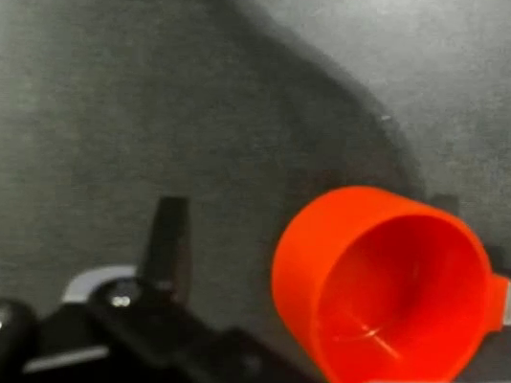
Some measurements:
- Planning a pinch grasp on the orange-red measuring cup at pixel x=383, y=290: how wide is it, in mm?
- approximately 53 millimetres
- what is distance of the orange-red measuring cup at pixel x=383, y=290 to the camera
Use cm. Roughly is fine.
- approximately 21 centimetres
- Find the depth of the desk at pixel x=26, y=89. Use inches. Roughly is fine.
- approximately 8 inches
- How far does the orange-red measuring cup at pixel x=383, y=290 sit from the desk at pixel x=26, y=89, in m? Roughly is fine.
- approximately 0.12 metres
